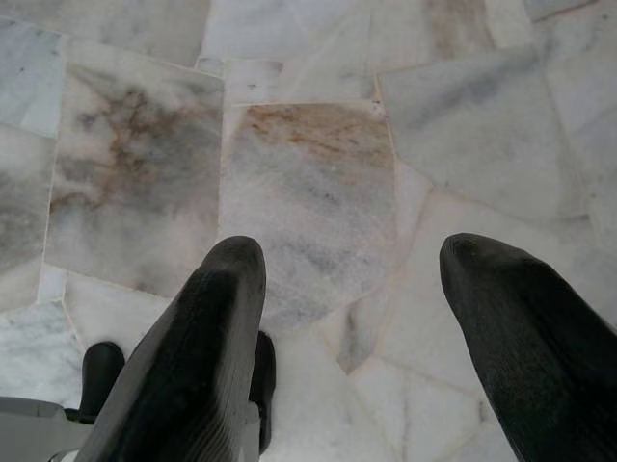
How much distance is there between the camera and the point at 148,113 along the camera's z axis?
29.29 inches

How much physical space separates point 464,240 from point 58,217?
795 mm

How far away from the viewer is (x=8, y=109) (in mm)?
752

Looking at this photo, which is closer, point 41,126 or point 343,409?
point 343,409

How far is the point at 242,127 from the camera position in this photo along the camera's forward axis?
0.737 m

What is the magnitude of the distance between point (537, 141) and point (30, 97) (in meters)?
0.990

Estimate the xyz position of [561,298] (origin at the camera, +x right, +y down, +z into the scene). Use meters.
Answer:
(0.041, 0.011, 0.063)

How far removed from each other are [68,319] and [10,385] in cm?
14.2

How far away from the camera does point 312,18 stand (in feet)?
2.545

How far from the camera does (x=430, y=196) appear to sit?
72.0 centimetres

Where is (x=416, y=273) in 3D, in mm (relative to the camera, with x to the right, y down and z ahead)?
(193, 79, 694)

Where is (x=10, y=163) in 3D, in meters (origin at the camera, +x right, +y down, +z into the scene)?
(-0.566, -0.127, 0.733)

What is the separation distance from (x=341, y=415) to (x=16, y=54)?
3.047 feet

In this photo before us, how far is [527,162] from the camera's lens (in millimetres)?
739

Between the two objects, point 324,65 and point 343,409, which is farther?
point 324,65

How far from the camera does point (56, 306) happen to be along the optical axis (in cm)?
68.7

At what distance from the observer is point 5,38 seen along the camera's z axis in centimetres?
77.8

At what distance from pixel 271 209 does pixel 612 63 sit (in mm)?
753

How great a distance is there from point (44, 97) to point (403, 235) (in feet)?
2.425

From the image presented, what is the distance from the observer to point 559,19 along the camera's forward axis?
797 millimetres
